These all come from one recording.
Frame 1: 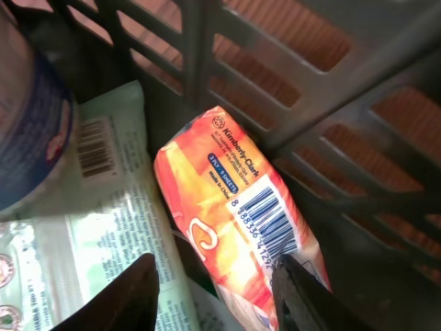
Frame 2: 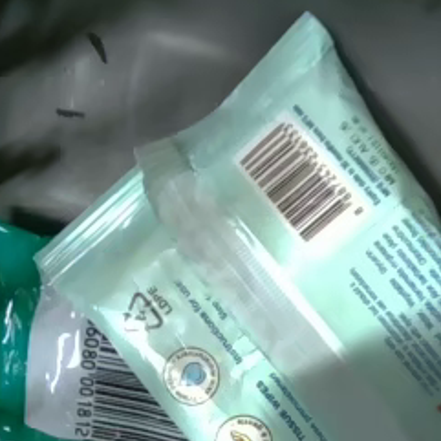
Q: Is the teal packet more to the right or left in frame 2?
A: Right.
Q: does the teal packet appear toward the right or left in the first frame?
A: Left.
